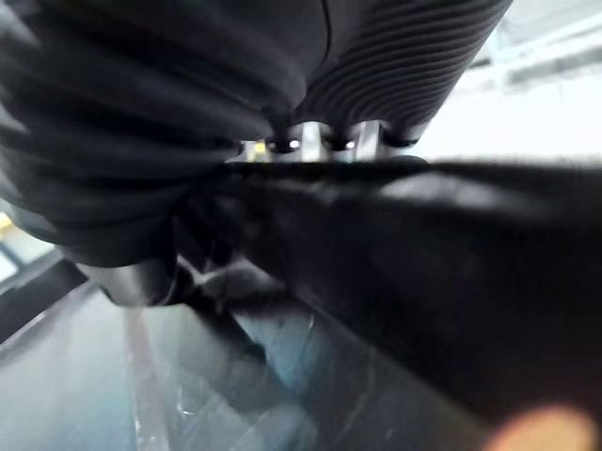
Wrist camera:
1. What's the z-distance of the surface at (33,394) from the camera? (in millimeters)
99 mm
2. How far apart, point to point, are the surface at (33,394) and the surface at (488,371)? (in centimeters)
14.1 cm
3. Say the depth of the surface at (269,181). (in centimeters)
6.5 cm
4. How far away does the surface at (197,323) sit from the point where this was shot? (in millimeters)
97 mm
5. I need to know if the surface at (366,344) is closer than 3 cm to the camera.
no
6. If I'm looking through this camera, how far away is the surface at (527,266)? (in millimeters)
43 mm
